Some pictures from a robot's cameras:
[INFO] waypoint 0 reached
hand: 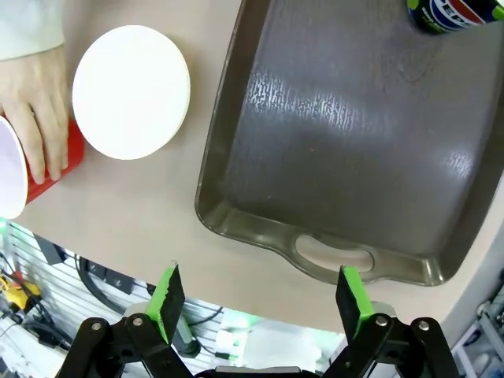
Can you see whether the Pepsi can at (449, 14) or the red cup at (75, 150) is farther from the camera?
The red cup is the more distant one.
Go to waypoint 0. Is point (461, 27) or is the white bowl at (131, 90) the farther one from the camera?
The white bowl at (131, 90), I'd say.
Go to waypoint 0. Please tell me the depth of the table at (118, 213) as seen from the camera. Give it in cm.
Roughly 30.4 cm from the viewpoint.
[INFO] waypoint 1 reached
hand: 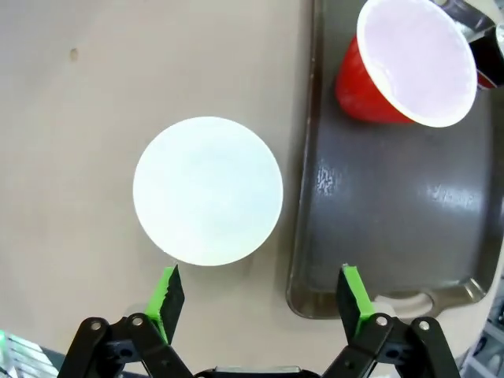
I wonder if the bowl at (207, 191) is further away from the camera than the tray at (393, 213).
nope
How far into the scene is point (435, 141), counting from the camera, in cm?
It's about 26.9 cm away.
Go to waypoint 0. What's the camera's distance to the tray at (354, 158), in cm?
That's 25.0 cm.
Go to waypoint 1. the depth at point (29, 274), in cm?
The depth is 25.2 cm.
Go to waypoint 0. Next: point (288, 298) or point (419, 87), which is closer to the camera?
Closer: point (419, 87)
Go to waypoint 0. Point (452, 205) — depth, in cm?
That's 25.6 cm.
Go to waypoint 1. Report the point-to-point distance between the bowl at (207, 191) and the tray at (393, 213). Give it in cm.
Straight line: 19.1 cm.
